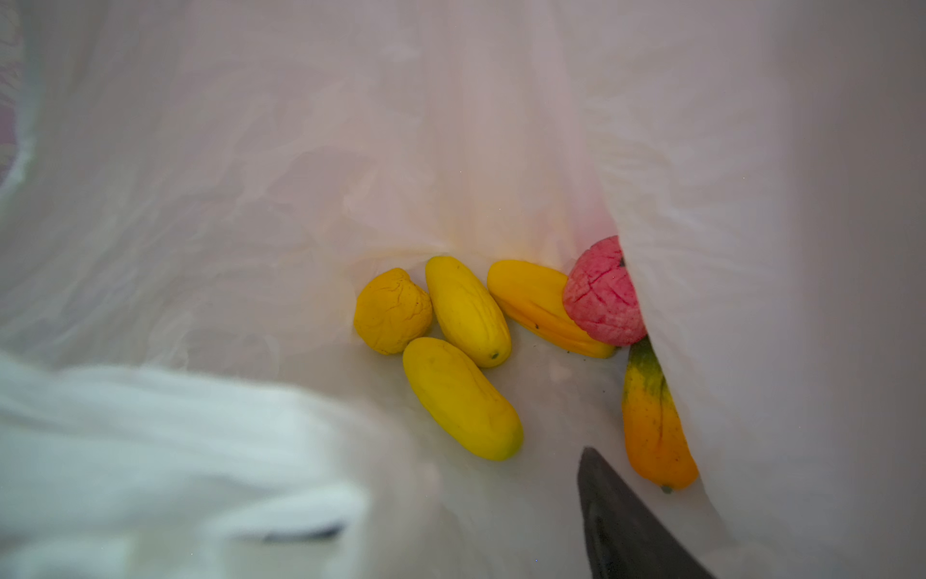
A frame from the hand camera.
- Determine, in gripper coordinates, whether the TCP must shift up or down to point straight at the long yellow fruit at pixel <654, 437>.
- down
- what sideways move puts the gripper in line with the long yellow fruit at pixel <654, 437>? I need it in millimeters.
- 119 millimeters to the right
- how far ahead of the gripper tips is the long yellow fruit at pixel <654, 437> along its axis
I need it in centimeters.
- 8.1 centimeters
